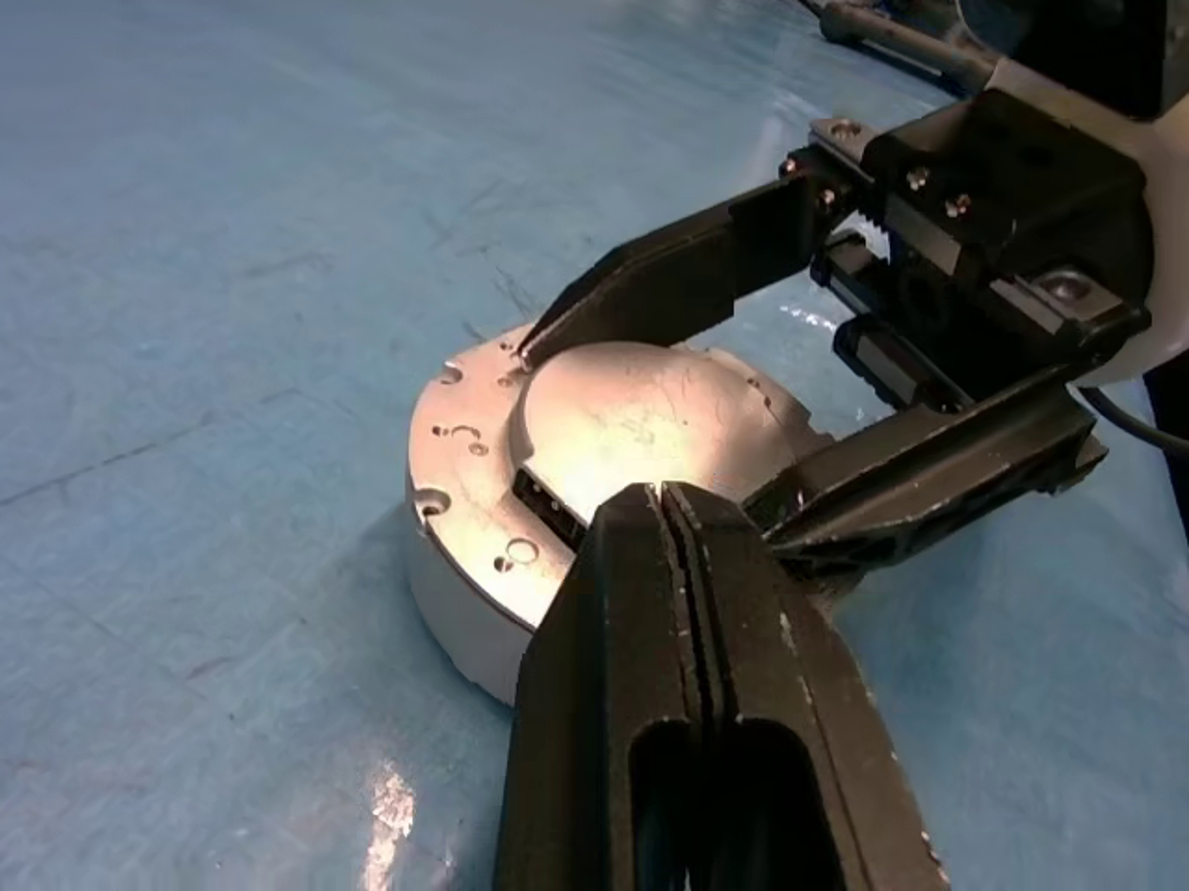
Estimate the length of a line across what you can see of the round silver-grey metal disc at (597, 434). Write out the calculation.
True span: about 7.3 cm
Edges: (411, 587), (700, 351)
Span in pixels = sqrt((700 - 411)^2 + (587 - 351)^2) = 373 px
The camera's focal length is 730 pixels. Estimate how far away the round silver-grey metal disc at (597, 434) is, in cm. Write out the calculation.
Distance from the camera = focal length * true span / span in pixels = 730 * 7.3 / 373 = 14.3 cm
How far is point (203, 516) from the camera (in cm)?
14.8
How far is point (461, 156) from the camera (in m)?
0.319
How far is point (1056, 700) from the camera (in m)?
0.177
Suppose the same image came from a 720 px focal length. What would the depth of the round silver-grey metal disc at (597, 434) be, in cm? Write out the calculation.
Distance from the camera = focal length * true span / span in pixels = 720 * 7.3 / 373 = 14.1 cm
